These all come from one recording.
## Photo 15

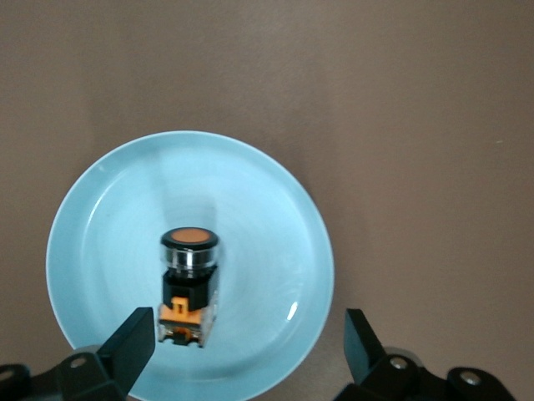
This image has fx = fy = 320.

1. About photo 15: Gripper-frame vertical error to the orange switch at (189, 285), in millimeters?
Up: 11 millimeters.
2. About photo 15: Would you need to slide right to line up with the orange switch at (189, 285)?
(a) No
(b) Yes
(a)
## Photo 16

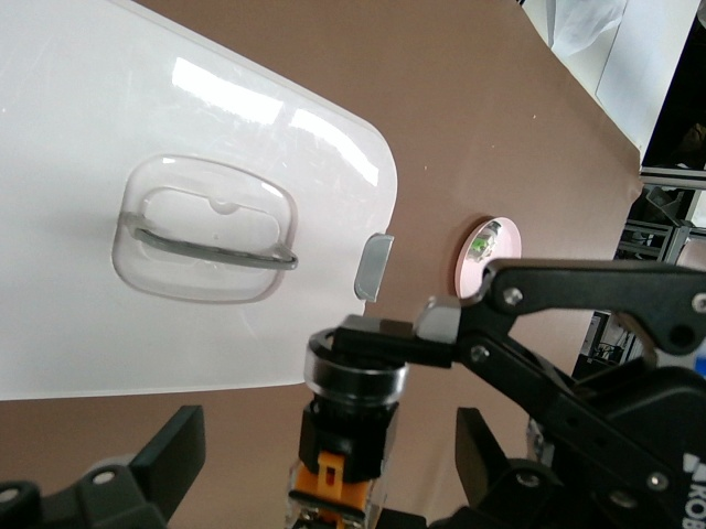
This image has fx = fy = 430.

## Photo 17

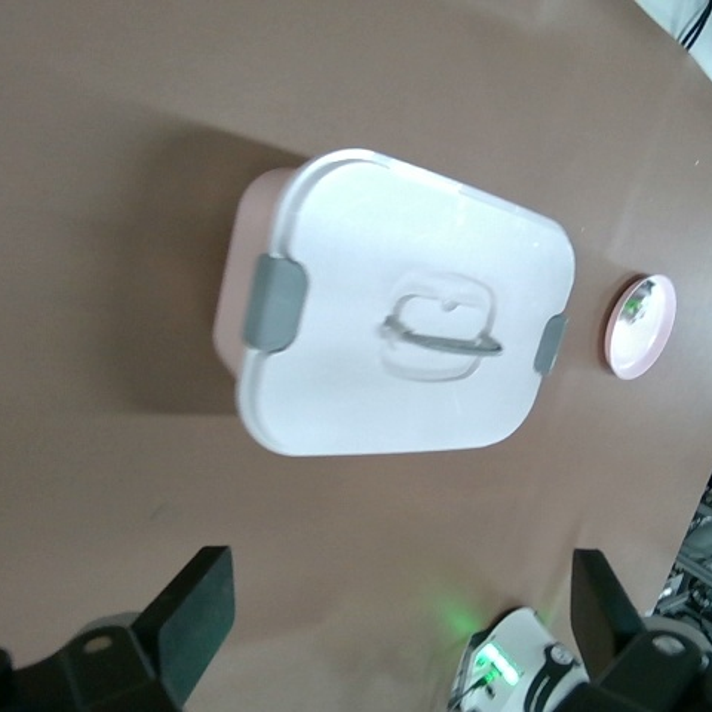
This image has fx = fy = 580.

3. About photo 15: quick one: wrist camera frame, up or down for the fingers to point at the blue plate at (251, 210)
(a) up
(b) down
(a)
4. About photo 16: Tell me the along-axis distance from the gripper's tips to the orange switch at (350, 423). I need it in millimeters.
10 millimeters.
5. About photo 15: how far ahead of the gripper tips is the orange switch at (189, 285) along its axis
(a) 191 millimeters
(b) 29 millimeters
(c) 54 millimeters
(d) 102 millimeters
(b)
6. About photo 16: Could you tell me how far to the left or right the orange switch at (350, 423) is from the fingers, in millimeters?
Right: 8 millimeters.
